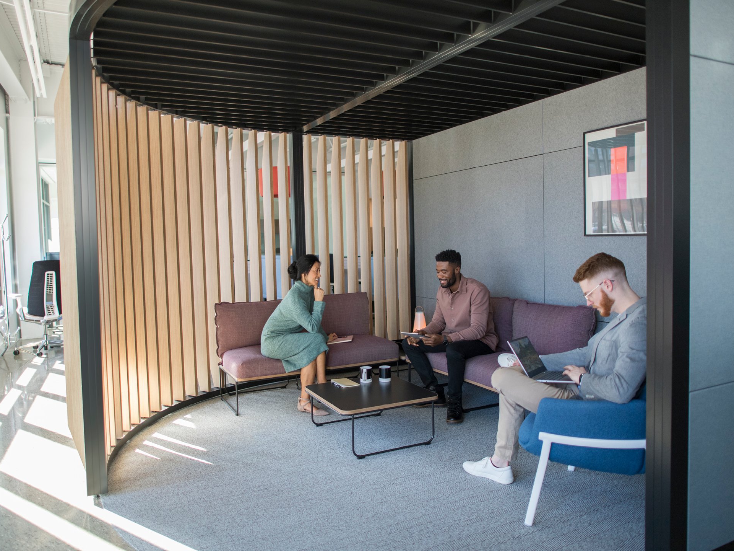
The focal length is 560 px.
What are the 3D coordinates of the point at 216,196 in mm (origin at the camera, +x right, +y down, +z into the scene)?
(-1440, -759, 5292)

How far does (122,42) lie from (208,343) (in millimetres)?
2850

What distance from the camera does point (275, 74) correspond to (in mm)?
4139

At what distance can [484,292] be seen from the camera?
4.84 meters

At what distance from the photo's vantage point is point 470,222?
5.77m

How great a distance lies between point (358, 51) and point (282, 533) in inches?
117

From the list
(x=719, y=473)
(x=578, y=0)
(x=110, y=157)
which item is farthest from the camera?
(x=110, y=157)

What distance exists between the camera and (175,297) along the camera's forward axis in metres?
4.86

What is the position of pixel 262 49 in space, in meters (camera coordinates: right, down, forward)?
(-0.68, -1.47, 3.60)

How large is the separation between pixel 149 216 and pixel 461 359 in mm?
2800

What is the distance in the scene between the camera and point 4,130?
27.6 ft

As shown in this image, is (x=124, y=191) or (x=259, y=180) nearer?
(x=124, y=191)

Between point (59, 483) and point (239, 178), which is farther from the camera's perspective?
point (239, 178)

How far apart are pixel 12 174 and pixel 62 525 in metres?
7.76

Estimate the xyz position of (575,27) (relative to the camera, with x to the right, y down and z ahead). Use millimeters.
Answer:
(1286, -1530, 3463)

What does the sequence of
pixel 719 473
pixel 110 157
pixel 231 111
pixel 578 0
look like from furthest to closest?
1. pixel 231 111
2. pixel 110 157
3. pixel 578 0
4. pixel 719 473

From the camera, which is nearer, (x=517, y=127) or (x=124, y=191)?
(x=124, y=191)

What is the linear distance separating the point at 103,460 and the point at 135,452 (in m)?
0.73

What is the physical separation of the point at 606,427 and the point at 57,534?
2.77 metres

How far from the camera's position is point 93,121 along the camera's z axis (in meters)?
3.17

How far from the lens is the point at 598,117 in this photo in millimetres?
4382

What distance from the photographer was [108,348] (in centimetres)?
372

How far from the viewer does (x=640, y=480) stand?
3.41m
